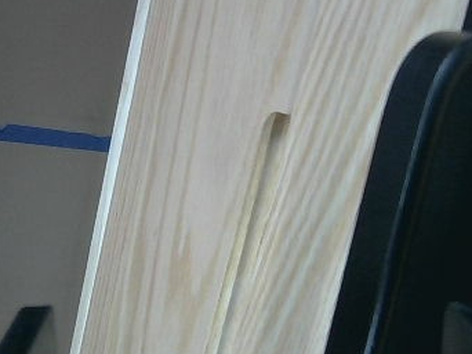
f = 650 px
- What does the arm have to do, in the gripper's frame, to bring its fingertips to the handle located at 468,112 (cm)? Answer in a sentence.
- 4.9 centimetres right, 5.3 centimetres up and 0.2 centimetres back to get there.
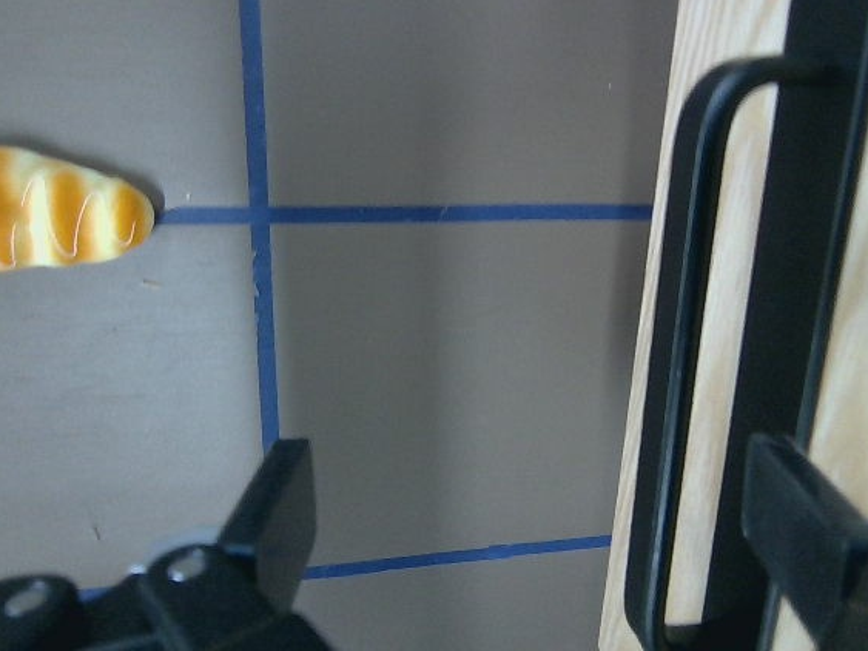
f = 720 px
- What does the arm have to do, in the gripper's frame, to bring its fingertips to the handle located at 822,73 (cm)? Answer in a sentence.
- 7.3 centimetres right, 8.4 centimetres up and 3.9 centimetres forward to get there.
